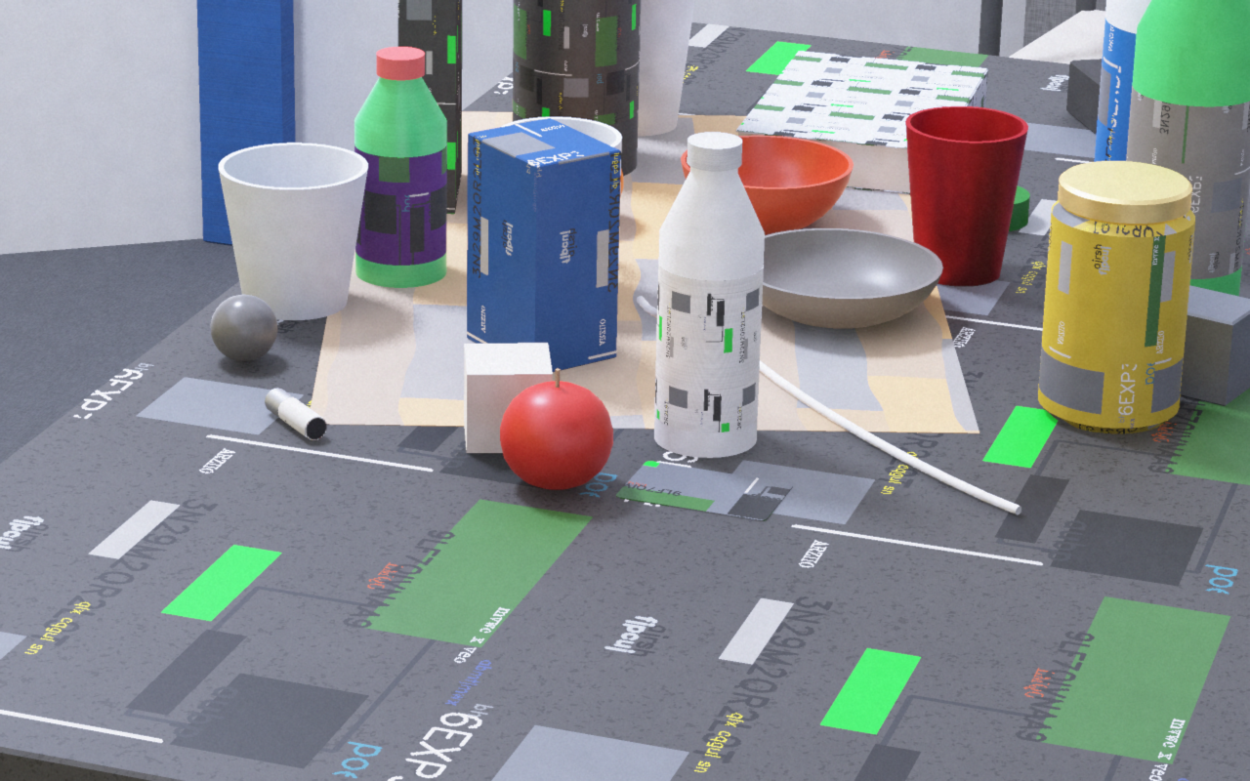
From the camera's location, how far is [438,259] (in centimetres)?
217.3

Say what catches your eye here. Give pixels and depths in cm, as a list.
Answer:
- card (705, 491): 187.5 cm

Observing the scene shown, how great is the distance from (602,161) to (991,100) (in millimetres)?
642

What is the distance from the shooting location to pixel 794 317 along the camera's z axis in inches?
82.54

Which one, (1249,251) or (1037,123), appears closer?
(1249,251)

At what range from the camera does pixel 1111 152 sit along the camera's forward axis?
222.1 centimetres

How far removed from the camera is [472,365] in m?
1.914

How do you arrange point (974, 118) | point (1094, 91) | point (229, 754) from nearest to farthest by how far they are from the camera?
point (229, 754) → point (974, 118) → point (1094, 91)

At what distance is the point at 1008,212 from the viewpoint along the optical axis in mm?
2181

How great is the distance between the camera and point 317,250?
2087 mm

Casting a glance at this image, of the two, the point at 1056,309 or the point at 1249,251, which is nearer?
the point at 1056,309

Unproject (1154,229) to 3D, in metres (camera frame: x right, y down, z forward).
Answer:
(0.297, -0.090, 1.920)

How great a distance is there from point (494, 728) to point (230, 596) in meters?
0.197

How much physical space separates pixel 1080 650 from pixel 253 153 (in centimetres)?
68.7

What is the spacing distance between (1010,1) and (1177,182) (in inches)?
124.71

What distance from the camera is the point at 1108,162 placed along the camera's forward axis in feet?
6.484

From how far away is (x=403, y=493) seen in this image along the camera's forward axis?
1.866 metres

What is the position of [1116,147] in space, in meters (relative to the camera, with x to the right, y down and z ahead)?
(0.318, -0.157, 2.216)
